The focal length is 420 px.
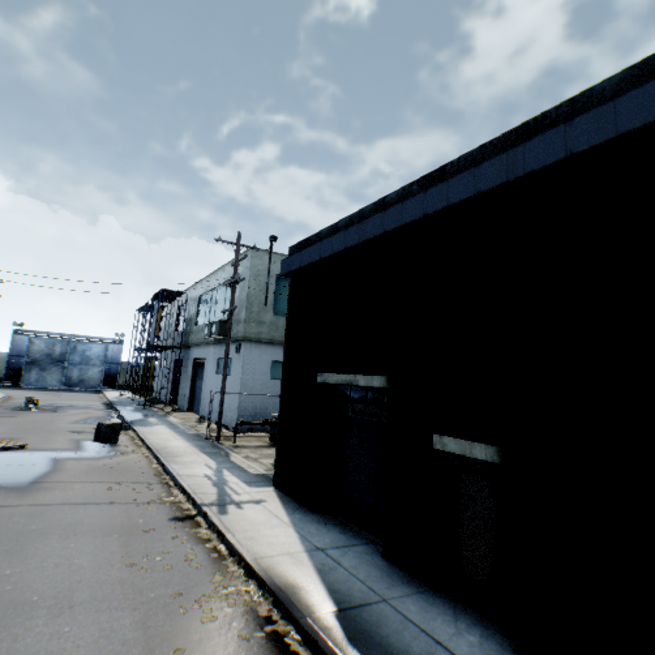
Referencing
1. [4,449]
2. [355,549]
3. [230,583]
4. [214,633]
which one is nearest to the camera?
[214,633]

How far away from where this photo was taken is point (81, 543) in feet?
25.1

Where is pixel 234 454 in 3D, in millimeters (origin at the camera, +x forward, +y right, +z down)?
(16280, -3694, 4896)

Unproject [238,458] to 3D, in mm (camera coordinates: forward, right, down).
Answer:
(15618, -3394, 4836)

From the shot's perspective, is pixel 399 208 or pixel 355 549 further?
pixel 355 549

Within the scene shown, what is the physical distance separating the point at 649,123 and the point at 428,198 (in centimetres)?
261

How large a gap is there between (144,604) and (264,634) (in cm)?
180

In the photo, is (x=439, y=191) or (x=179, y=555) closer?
(x=439, y=191)

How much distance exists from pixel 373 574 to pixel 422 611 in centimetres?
114

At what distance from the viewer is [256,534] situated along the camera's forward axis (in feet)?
27.8

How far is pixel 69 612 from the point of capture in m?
5.57

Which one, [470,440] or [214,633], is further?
[470,440]

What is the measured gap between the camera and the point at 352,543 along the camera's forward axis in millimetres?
8573

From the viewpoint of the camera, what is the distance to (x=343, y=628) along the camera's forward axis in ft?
18.6

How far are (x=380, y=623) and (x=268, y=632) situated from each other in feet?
4.90

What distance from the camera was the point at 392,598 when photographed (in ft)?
21.6

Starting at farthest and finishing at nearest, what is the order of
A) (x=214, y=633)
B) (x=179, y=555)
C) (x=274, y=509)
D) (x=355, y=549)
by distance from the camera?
(x=274, y=509), (x=355, y=549), (x=179, y=555), (x=214, y=633)

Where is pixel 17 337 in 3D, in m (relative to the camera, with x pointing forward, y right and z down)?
(44.18, -34.86, 1.07)

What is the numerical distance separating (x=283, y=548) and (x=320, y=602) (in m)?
1.86

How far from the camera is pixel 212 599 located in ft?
20.6

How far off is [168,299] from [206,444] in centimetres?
1945

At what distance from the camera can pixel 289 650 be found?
17.7 ft

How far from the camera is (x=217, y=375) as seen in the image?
25.5m
